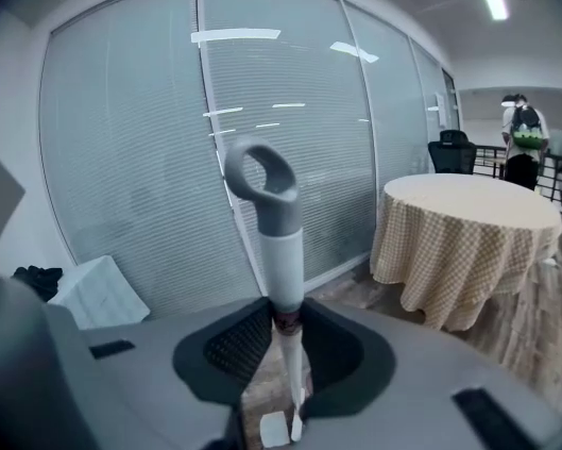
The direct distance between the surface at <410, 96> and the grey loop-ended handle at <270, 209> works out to 81.6 in.
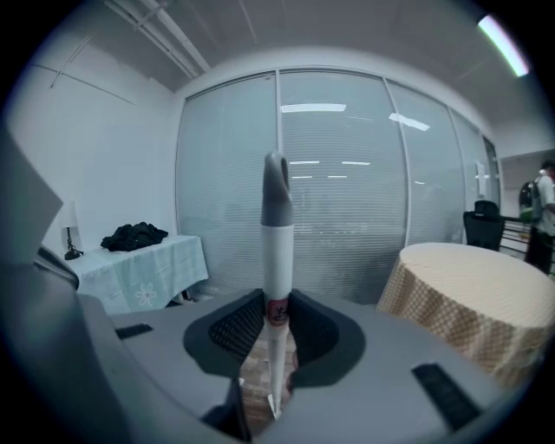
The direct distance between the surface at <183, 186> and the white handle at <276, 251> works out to 56.3 in.
